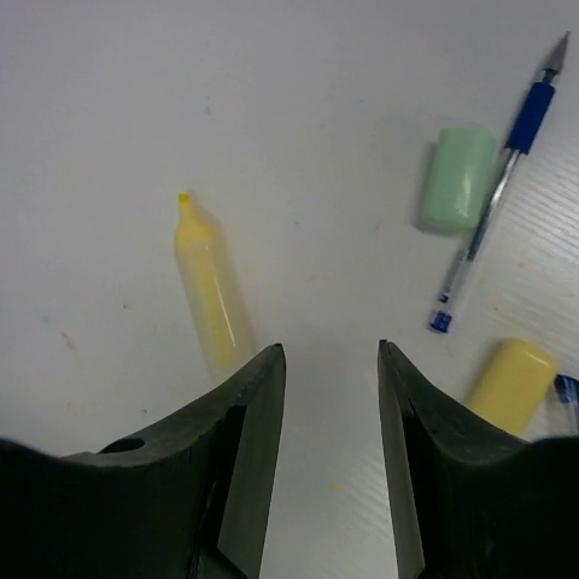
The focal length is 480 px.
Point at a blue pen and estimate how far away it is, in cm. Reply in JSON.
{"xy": [526, 127], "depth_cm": 19.9}
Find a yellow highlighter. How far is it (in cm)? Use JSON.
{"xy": [515, 382], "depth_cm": 19.1}
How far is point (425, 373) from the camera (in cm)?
21.3
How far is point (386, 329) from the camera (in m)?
0.216
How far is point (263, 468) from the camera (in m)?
0.112
